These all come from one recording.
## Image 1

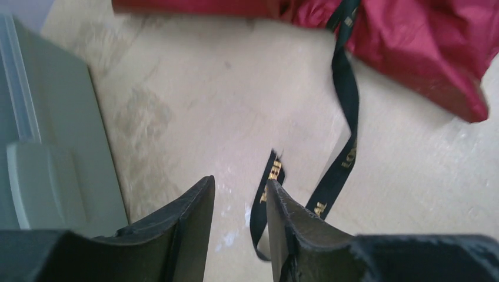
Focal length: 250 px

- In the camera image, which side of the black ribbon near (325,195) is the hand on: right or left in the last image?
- Left.
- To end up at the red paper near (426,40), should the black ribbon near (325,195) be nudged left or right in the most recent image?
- Right.
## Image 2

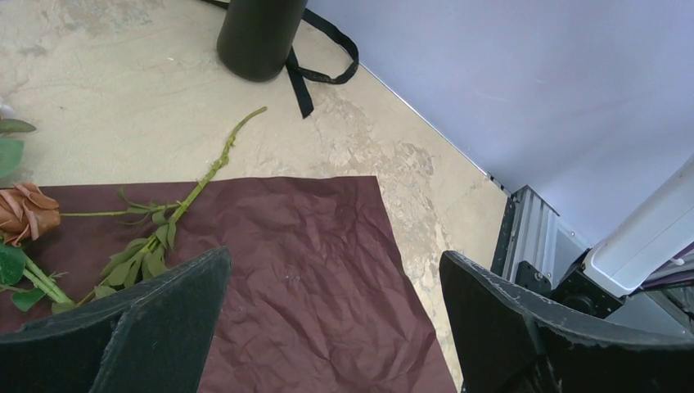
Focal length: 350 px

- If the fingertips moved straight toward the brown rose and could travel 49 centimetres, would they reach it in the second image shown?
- Yes.
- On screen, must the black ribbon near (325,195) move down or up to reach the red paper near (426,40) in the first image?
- Up.
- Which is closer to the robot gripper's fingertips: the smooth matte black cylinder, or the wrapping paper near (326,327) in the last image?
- The wrapping paper.
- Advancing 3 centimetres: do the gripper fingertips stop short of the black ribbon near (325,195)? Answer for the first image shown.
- Yes.
